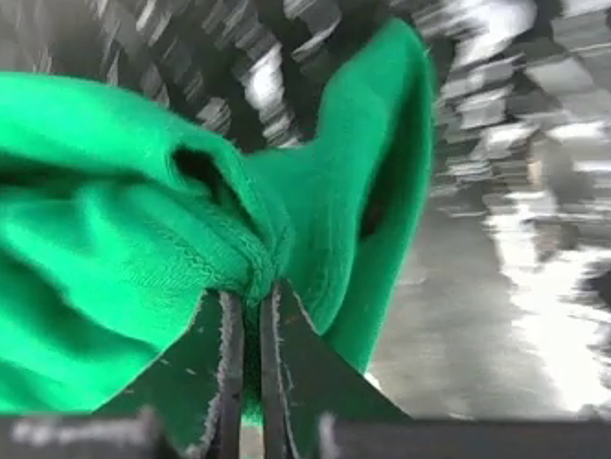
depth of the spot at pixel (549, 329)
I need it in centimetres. I'd say 40.9 centimetres.
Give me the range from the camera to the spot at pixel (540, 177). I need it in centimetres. The camera is 39.5 centimetres from the spot at pixel (540, 177).
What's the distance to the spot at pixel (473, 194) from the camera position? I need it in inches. Approximately 16.0 inches.
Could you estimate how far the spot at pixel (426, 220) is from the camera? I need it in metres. 0.415 metres or so.
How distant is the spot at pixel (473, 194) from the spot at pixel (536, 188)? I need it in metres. About 0.033 metres.
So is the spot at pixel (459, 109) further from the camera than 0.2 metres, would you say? Yes.
